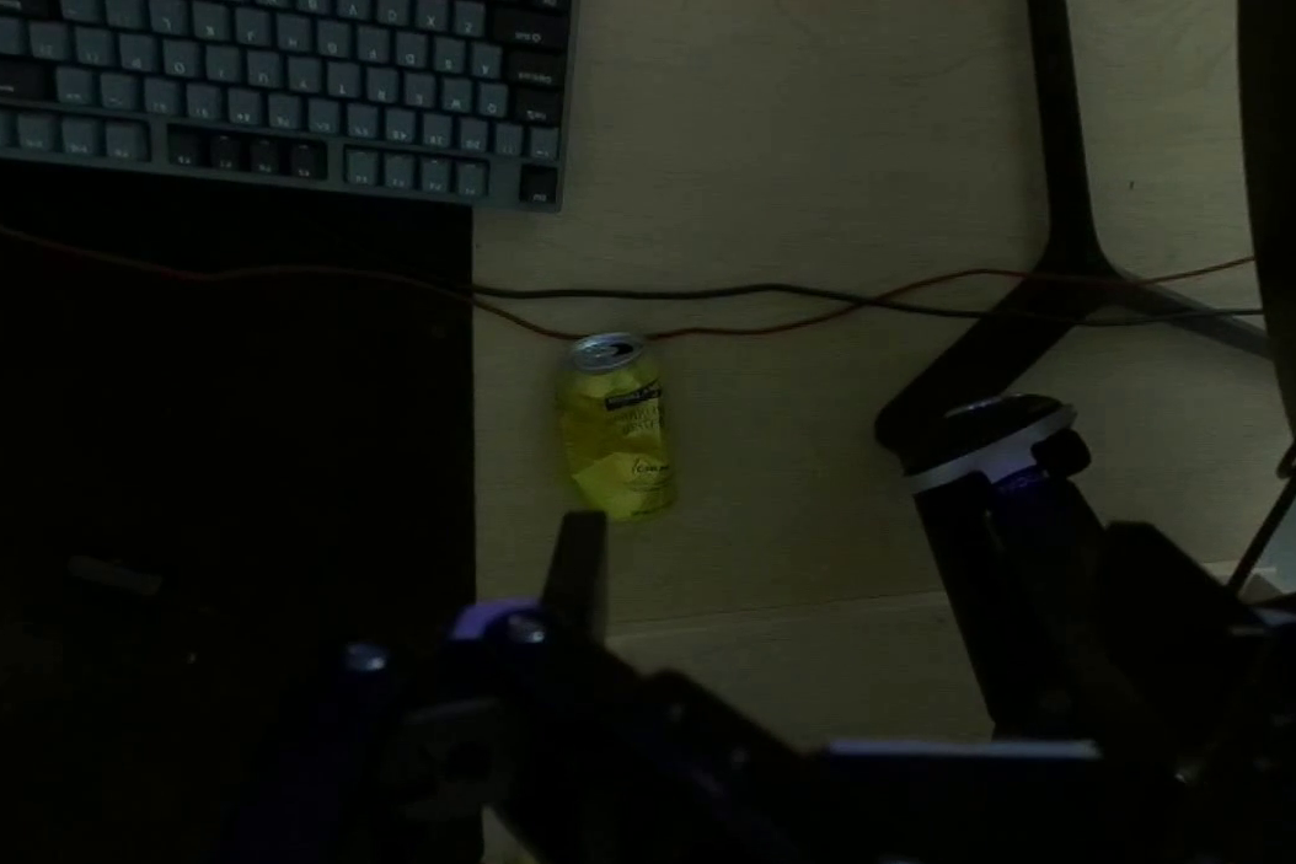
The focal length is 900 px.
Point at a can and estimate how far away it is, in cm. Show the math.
Location: (612, 392)
Endpoints: (601, 335), (626, 519)
Span in pixels = sqrt((626 - 601)**2 + (519 - 335)**2) = 186 px
Real span ~ 12.3 cm
Distance = focal length * real span / span in pixels = 900 * 12.3 / 186 = 59.5 cm
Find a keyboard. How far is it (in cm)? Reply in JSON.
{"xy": [362, 95], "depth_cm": 49.1}
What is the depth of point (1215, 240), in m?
0.67
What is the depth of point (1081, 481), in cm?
75.8
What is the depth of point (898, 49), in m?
0.56
